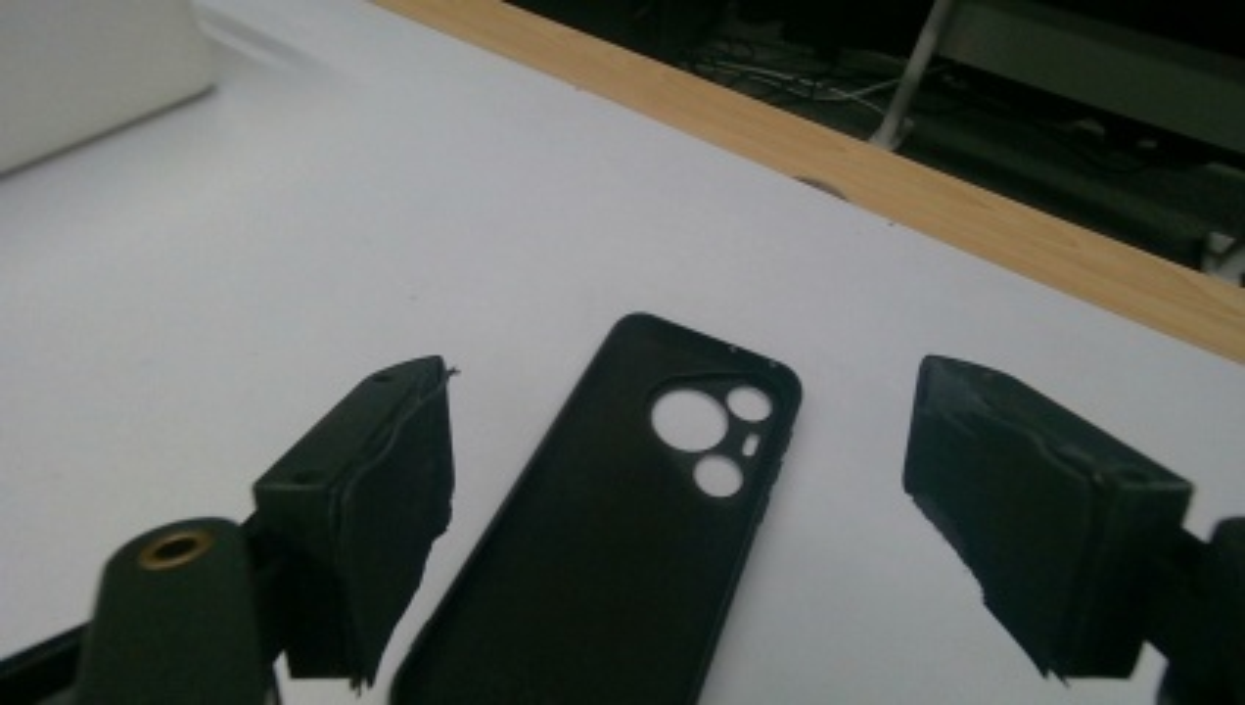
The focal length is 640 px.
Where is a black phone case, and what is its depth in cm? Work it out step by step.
Pixel: (582, 609)
Opposite edges: (507, 503), (733, 585)
Size in the image = sqrt((733 - 507)^2 + (585 - 503)^2) = 240 px
Physical size: about 7.8 cm
Depth = focal length * physical size / size in the image = 640 * 7.8 / 240 = 20.8 cm
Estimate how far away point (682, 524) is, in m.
0.21
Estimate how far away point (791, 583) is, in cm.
20.6
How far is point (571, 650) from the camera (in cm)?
18.5
